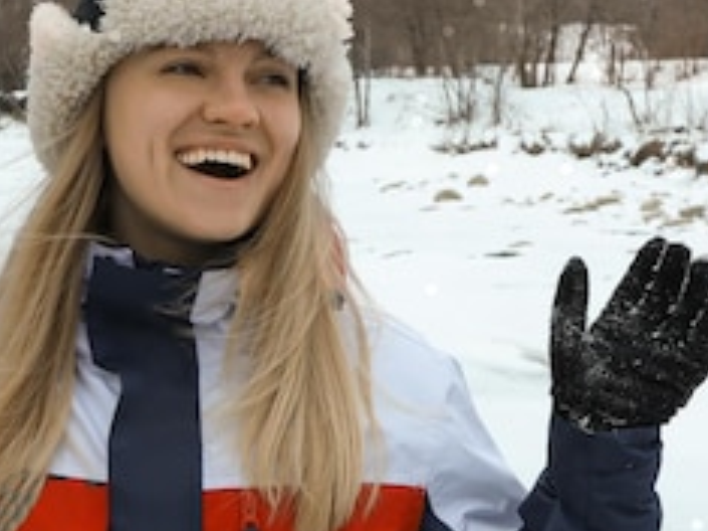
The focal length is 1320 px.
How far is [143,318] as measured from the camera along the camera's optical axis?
1.52 metres

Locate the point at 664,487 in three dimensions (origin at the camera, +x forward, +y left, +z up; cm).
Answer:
(602, -135, -97)

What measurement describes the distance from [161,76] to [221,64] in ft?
0.25

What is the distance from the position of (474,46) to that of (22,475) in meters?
31.3

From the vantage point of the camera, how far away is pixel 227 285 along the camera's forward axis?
61.8 inches

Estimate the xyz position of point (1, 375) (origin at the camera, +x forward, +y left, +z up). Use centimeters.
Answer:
(151, 41, -13)

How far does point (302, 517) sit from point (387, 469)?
5.2 inches

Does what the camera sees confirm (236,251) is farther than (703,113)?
No

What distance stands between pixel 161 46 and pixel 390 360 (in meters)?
0.48

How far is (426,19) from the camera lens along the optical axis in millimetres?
34380

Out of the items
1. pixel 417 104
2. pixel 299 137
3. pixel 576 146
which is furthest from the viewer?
pixel 417 104

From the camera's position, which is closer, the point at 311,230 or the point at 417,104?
the point at 311,230

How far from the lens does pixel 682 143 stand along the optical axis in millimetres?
21636

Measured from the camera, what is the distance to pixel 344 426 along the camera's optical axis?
58.8 inches

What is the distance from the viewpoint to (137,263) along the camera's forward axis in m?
1.55

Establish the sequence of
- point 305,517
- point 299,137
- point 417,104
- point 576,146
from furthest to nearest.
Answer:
point 417,104, point 576,146, point 299,137, point 305,517

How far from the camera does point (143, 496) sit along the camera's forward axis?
1.41m

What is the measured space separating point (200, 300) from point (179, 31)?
1.07 feet

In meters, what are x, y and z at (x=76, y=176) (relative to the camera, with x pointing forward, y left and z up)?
(1.68, 0.36, 0.11)

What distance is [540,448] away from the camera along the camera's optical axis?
6.71 m

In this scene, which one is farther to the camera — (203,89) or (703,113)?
(703,113)

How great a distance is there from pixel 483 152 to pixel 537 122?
3207 mm

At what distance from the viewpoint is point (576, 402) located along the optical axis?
4.62 feet
